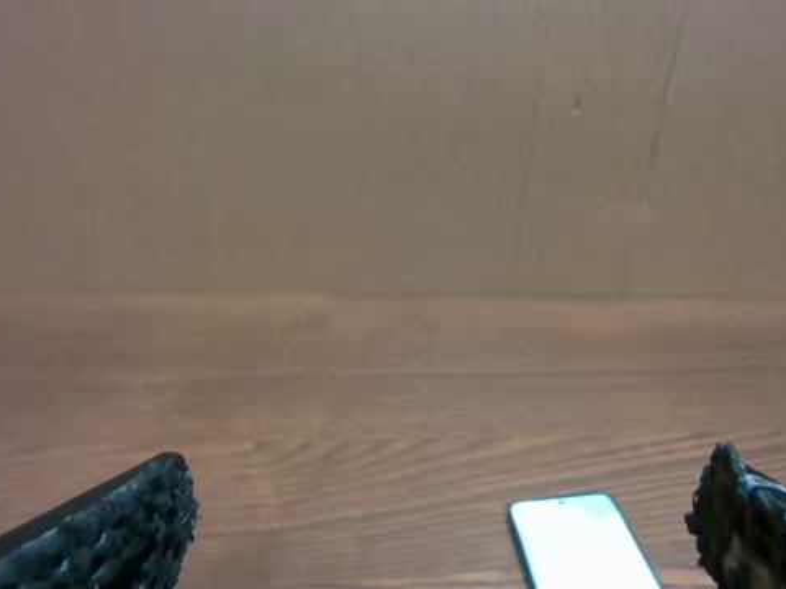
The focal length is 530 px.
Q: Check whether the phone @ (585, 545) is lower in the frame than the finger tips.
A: Yes
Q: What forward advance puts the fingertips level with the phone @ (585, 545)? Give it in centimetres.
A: 15.7 cm
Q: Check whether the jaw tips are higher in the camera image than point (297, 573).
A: Yes
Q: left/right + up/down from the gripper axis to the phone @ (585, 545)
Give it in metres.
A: Right: 0.082 m, down: 0.213 m
